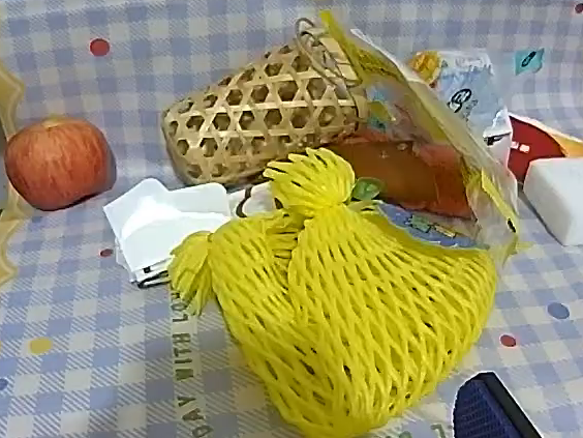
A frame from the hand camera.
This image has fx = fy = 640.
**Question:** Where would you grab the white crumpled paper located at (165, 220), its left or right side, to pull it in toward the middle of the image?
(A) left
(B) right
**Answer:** (B) right

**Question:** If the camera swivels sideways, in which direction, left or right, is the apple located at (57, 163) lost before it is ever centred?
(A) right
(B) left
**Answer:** (A) right

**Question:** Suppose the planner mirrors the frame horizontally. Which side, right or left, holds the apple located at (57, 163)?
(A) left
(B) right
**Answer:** (B) right

